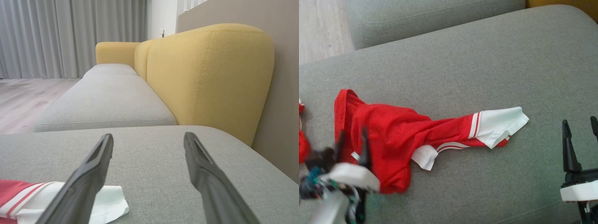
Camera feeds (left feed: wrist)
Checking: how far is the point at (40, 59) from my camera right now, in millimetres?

Depth: 3348 mm.

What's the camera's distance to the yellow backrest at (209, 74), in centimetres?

Roughly 60.4 cm from the viewpoint.

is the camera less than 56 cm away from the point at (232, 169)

yep

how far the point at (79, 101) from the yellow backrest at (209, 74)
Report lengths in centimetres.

It comes to 53.6 cm.

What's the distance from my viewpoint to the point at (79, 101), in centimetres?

Depth: 76.4 cm.

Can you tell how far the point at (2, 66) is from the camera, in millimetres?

It's 3277 mm away.

